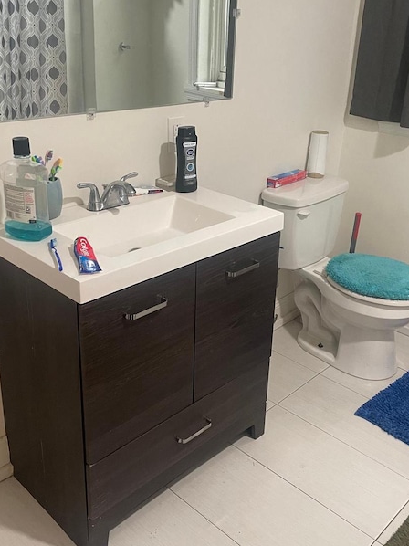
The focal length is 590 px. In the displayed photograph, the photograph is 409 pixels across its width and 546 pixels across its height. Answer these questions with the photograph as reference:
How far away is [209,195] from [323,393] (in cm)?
93

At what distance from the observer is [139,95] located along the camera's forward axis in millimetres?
1745

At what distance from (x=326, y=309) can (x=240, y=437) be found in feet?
2.16

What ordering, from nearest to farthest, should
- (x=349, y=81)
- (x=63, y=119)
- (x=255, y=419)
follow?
(x=63, y=119) < (x=255, y=419) < (x=349, y=81)

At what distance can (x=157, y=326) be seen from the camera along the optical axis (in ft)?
4.74

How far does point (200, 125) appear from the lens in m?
1.95

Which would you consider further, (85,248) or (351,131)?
(351,131)

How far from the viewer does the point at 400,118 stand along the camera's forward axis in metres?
2.35

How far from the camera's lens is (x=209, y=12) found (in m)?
1.86

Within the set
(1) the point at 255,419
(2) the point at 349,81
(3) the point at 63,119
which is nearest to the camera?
(3) the point at 63,119

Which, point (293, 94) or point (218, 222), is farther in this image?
point (293, 94)

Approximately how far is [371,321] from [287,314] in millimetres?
580

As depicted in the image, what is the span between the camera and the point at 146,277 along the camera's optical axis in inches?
53.3

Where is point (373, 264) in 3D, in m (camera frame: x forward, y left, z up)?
(2.29, -0.65, 0.03)

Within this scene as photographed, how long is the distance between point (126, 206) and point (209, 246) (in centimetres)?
32

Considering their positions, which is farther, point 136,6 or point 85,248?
point 136,6

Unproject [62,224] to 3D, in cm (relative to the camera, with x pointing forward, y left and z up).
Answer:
(153, 37, 13)

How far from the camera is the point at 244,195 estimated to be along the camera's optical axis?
7.24 ft

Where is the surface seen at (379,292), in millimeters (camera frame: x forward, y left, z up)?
(2118, -622, -68)

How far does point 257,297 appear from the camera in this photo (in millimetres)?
1728

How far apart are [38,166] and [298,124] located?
3.99ft

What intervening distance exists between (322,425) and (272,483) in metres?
0.34

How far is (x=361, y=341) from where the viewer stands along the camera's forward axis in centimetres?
231
